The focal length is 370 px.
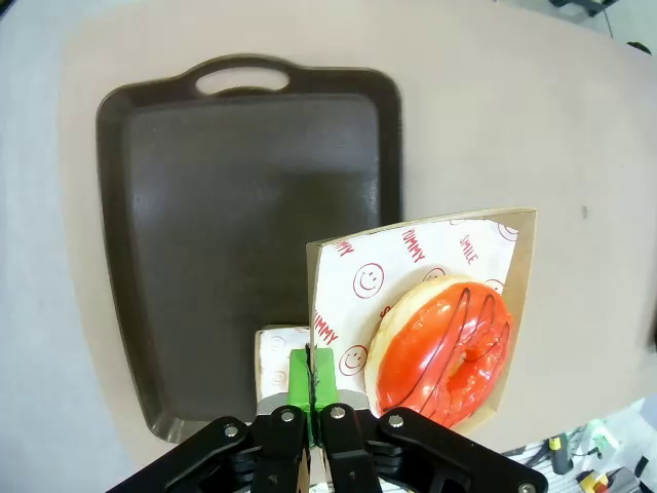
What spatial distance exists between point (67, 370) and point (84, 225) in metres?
0.189

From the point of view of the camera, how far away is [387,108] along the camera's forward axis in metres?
0.328

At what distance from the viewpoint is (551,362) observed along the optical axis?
1.406ft

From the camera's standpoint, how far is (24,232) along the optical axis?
32.6 centimetres

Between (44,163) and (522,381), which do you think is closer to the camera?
(44,163)

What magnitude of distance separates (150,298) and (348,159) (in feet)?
0.796

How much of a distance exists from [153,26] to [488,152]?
368 millimetres

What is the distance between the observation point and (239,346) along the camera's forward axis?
0.375 meters

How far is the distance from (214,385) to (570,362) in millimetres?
476

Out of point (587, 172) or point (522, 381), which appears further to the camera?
point (522, 381)

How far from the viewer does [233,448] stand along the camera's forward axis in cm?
9.1

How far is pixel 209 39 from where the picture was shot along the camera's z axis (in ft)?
1.006

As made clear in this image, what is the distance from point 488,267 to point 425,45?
0.863ft

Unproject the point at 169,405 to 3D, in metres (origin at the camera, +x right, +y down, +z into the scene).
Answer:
(-0.178, 0.177, 0.388)

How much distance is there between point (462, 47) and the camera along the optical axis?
0.329 m

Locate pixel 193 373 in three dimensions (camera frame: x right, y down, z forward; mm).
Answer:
(-141, 131, 378)

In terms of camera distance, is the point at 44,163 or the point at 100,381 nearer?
the point at 44,163

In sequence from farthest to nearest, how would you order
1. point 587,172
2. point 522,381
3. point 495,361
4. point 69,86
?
1. point 522,381
2. point 587,172
3. point 69,86
4. point 495,361

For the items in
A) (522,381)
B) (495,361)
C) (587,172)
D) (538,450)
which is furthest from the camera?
(538,450)

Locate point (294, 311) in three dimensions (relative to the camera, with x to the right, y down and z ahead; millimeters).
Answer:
(-28, 58, 372)

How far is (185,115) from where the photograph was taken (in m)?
0.319

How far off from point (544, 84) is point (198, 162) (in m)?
0.389

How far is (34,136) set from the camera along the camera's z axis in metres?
0.304
